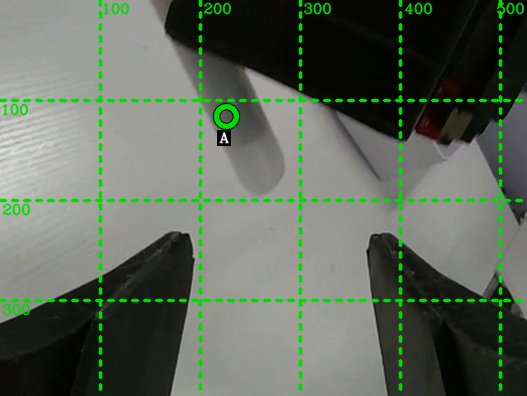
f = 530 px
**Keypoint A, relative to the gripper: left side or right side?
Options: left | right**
left

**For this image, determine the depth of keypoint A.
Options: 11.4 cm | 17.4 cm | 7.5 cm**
17.4 cm

